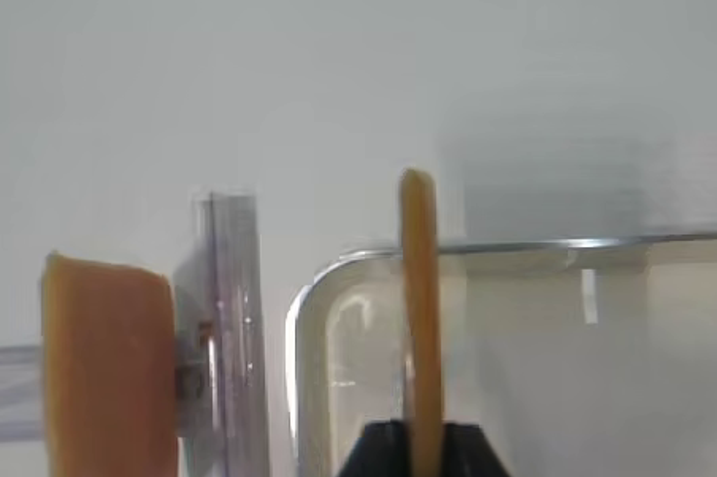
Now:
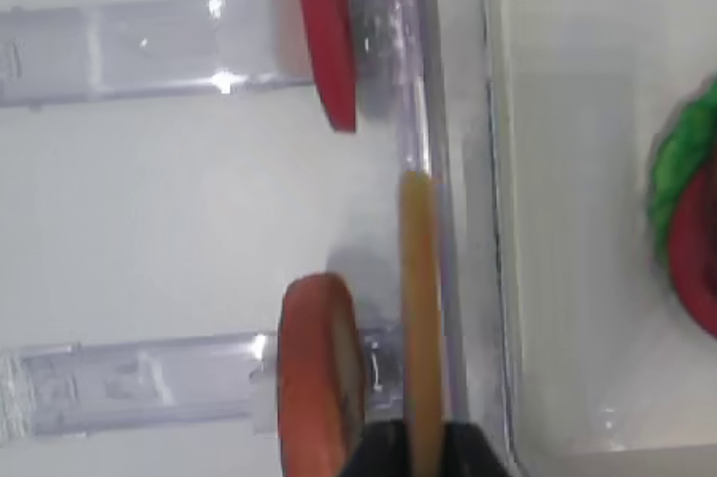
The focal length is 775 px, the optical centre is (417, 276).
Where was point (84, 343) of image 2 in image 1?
out of view
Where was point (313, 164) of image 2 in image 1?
out of view
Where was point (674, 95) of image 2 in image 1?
out of view
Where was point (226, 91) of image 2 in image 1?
out of view
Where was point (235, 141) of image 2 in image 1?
out of view
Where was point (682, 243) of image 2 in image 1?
out of view
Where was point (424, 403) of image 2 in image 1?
moved
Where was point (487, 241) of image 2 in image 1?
out of view
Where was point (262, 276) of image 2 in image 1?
out of view
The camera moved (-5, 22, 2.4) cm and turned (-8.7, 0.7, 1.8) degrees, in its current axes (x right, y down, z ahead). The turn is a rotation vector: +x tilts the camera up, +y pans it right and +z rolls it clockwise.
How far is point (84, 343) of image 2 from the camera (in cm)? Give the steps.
Match in image 1: out of view, so can't triangulate
Depth ~ 30.4 cm
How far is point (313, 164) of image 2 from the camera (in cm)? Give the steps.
Match in image 1: out of view, so can't triangulate
Depth ~ 29.5 cm
